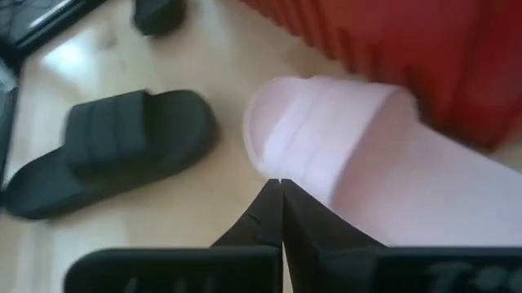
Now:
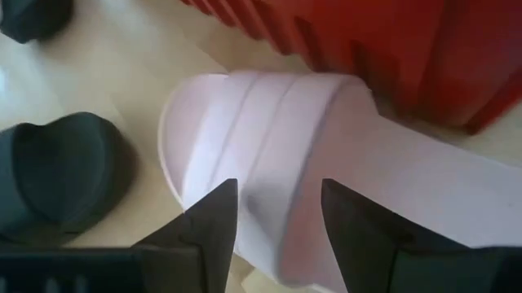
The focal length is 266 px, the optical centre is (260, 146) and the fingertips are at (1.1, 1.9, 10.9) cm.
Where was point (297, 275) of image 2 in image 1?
[345, 209]
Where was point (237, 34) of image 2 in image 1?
[315, 53]
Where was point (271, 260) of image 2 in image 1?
[328, 196]
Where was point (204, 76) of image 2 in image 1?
[287, 78]
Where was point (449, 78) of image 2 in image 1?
[472, 98]
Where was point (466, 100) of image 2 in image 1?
[485, 118]
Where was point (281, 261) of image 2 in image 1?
[335, 198]
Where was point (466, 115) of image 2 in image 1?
[484, 132]
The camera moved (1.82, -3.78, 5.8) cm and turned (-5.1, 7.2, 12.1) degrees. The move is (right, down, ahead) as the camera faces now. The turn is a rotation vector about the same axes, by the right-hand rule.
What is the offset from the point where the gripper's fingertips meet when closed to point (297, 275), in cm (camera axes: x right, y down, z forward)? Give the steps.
In image 1: (345, 209)
Lens distortion: small
Corrected for the turn = (345, 209) rotated by (5.1, -7.2, -12.1) degrees = (317, 168)
Shift in y = 168 − 275 = -107 px
Pixels from centre = 168 − 146 = 22 px
Depth = (focal length × move down − pixels from centre × move ahead) / shift = (266 × (-3.78) − 22 × 5.8) / (-107) = (-1005.48 − 127.6) / (-107) = -1133.08 / (-107) = 10.6 cm
Right of the camera = (x − centre x) × depth / focal length = (297 − 260) × 10.6 / 266 = 1.5 cm
Down from the camera = (y − centre y) × depth / focal length = (275 − 146) × 10.6 / 266 = 5.1 cm
Offset = (right, down, depth) − fingertips = (1.5, 5.1, 10.6) − (1.1, 1.9, 10.9) = (0.4, 3.2, -0.3) cm
Would closing now pinch that exact spot? no
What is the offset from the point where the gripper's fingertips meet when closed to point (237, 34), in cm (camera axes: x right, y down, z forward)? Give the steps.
In image 1: (315, 53)
Lens distortion: small
Corrected for the turn = (315, 53) rotated by (5.1, -7.2, -12.1) degrees = (259, 21)
Shift in x = 259 − 237 = 22 px
Pixels from centre = 259 − 260 = -1 px
Depth = (focal length × move right − pixels from centre × move ahead) / shift = (266 × 1.82 − (-1) × 5.8) / 22 = (484.12 − (-5.8)) / 22 = 489.92 / 22 = 22.3 cm
Right of the camera = (x − centre x) × depth / focal length = (237 − 260) × 22.3 / 266 = -1.9 cm
Down from the camera = (y − centre y) × depth / focal length = (34 − 146) × 22.3 / 266 = -9.4 cm
Offset = (right, down, depth) − fingertips = (-1.9, -9.4, 22.3) − (1.1, 1.9, 10.9) = (-3.0, -11.3, 11.4) cm
Would closing now pinch that exact spot? no
